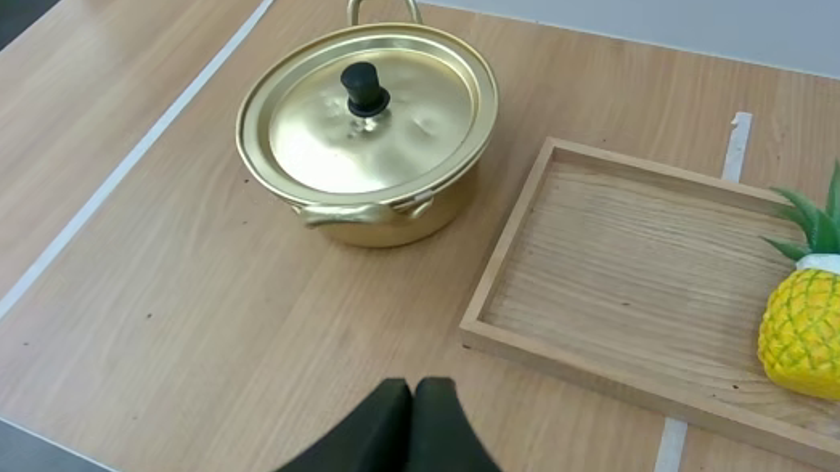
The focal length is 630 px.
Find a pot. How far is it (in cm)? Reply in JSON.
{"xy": [365, 127], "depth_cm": 38.7}
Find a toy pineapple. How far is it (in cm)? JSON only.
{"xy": [823, 331], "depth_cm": 30.2}
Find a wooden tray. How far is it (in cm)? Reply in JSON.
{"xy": [630, 278], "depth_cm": 38.9}
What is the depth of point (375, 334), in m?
0.390
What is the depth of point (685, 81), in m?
0.495
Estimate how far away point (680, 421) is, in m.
0.345
